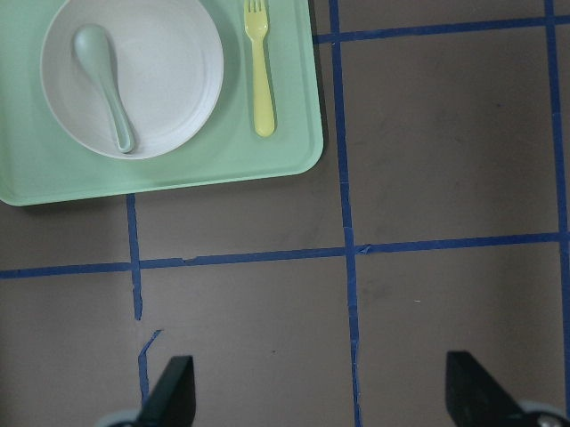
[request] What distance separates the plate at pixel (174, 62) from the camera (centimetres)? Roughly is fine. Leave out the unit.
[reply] 46
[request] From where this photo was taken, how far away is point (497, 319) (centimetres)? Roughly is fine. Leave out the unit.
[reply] 47
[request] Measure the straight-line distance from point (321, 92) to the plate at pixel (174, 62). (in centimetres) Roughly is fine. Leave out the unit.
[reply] 17
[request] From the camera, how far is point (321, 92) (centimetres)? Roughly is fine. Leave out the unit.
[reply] 46
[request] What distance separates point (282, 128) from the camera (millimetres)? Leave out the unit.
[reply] 462
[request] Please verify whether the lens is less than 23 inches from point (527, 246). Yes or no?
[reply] Yes
